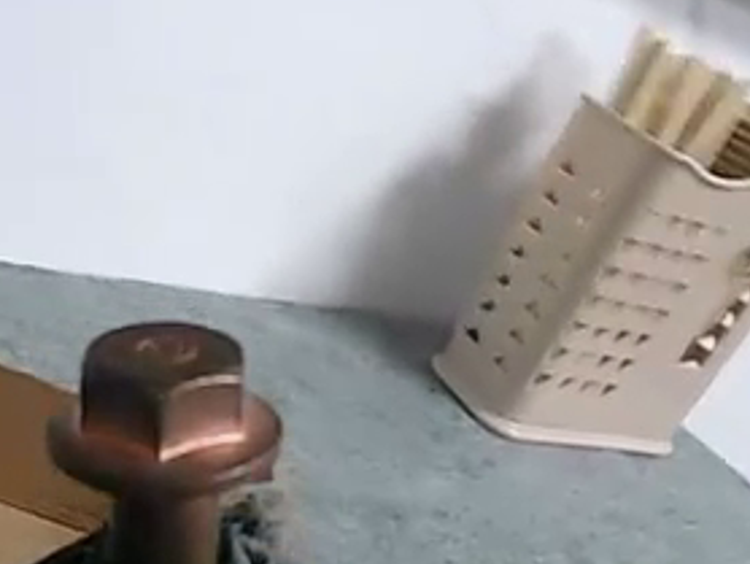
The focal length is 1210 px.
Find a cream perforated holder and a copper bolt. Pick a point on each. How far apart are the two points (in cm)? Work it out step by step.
Cream perforated holder: at (654, 279), depth ≈ 62.2 cm
Copper bolt: at (168, 433), depth ≈ 11.2 cm
Gap across the image ≈ 23.8 cm
Depth gap = 62.2 − 11.2 = 51.0 cm
Total distance = √(gap across the image² + depth gap²) = √(23.8² + 51.0²) = 56.3 cm
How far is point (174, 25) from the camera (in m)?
0.55
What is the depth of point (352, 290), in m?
0.69
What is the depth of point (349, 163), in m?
0.64
